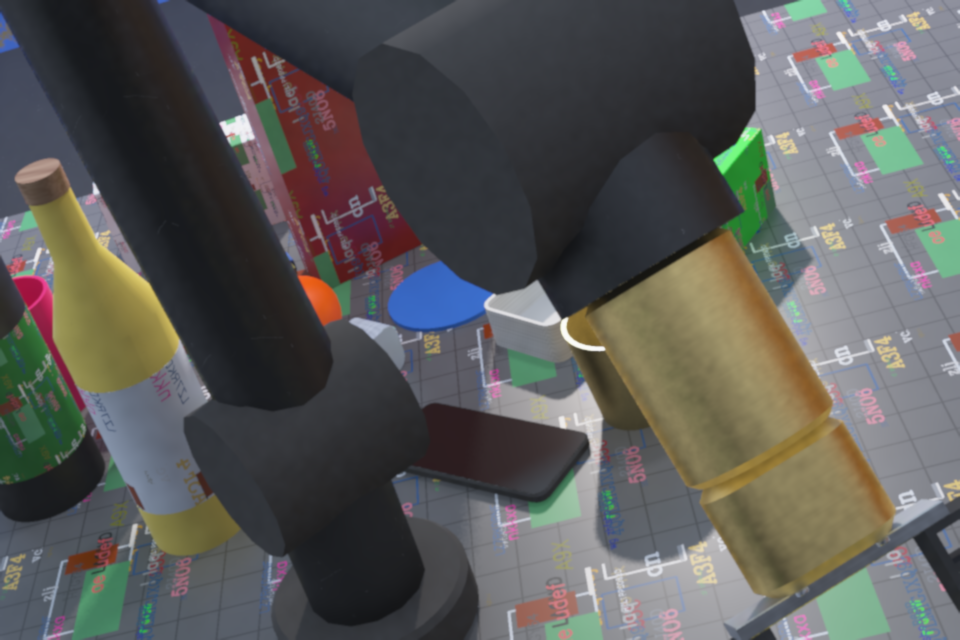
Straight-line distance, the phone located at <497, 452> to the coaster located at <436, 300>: 23.1 cm.
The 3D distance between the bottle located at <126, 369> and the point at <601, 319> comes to 57.1 cm.
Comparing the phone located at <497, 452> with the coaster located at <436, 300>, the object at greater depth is the coaster.
